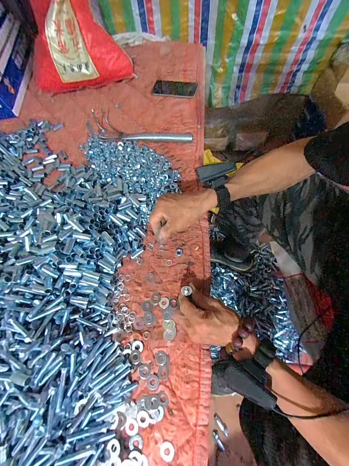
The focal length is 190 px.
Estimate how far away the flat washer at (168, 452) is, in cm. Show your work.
Edges: (167, 441), (167, 463)
Physical span across the line of sight: about 3.4 cm
Span in pixels = 463 - 441 = 22 px
Distance from the camera = focal length * physical span / span in pixels = 190 * 3.4 / 22 = 29.4 cm
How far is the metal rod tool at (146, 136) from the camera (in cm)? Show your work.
Edges: (93, 117), (193, 140)
Physical span across the line of sight: about 31.5 cm
Span in pixels = sqrt((193 - 93)^2 + (140 - 117)^2) = 103 px
Distance from the camera = focal length * physical span / span in pixels = 190 * 31.5 / 103 = 58.1 cm
